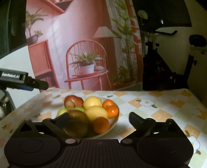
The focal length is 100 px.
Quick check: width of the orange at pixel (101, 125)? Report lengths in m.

0.039 metres

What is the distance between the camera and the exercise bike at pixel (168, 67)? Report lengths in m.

0.875 metres

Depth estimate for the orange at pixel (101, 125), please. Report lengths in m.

0.198 metres

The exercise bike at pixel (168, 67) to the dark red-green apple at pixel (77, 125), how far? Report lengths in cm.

113.5 centimetres

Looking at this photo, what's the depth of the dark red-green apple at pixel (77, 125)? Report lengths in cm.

18.2 centimetres

